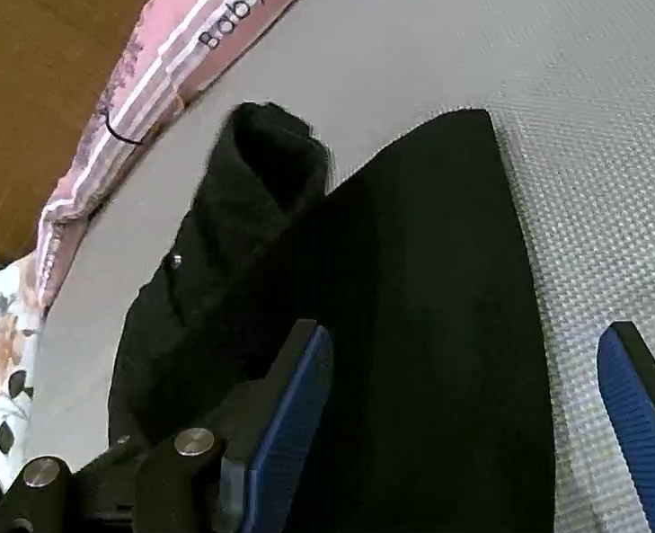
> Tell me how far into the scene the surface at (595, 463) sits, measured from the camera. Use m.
0.16 metres
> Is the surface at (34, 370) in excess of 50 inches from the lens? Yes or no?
no
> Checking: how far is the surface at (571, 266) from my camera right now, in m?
0.19 metres
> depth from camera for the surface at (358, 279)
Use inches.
10 inches
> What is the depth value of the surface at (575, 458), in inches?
6 inches
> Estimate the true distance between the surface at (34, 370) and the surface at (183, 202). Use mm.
550 millimetres
